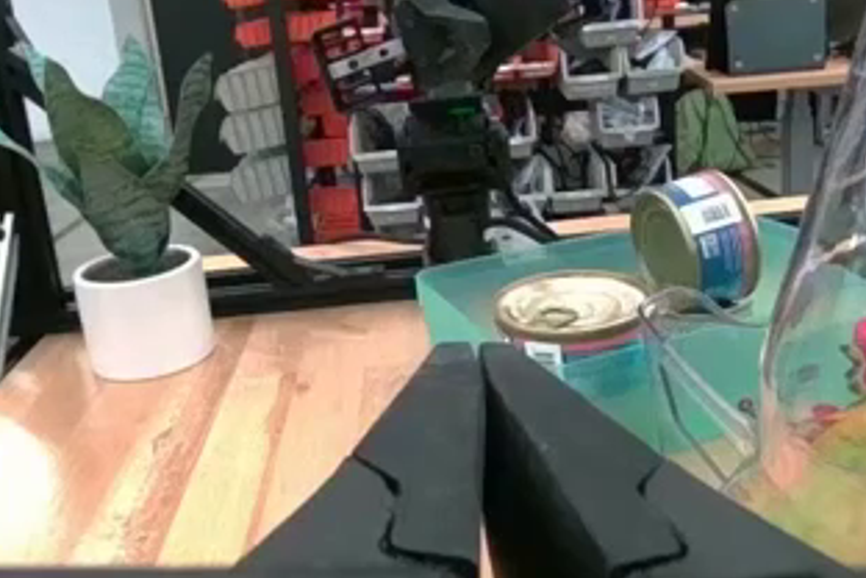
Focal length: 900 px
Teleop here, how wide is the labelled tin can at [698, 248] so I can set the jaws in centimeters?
around 6.7 centimetres
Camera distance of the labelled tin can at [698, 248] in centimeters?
around 49.5 centimetres
